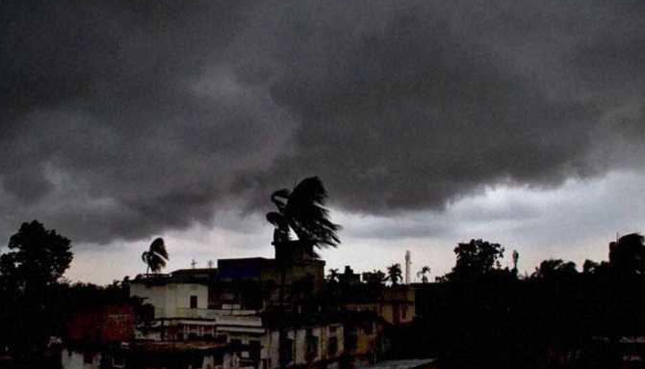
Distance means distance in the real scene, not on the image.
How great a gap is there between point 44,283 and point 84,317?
2263 cm

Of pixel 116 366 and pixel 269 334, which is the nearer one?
pixel 116 366

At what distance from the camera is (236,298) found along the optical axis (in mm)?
49673

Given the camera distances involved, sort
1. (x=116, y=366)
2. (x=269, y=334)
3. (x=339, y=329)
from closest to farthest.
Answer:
(x=116, y=366), (x=269, y=334), (x=339, y=329)

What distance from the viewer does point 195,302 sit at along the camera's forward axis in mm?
42597

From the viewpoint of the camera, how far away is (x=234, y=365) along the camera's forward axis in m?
23.5

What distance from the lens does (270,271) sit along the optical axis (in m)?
57.6

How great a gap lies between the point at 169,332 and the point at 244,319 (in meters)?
8.23

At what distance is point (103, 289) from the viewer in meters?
38.2

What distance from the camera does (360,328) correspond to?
39185 millimetres

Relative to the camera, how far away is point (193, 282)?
45995mm

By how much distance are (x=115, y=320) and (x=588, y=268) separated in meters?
25.8

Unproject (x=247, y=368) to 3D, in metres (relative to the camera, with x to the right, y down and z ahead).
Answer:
(-4.11, 10.15, 27.73)

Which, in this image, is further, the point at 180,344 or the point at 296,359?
the point at 296,359

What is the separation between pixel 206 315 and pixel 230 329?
24.9ft

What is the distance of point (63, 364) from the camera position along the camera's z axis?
23319 mm

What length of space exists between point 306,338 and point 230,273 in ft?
109

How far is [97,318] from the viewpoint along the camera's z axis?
80.2ft

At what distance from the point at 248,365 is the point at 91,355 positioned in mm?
8445

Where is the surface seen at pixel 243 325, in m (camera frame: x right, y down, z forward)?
(-4.60, 8.16, 29.13)

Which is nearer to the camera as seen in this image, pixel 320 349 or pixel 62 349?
pixel 62 349

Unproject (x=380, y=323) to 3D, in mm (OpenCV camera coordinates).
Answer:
(4881, 11634, 42163)

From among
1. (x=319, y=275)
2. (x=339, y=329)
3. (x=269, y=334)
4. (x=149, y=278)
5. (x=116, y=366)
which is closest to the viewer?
(x=116, y=366)
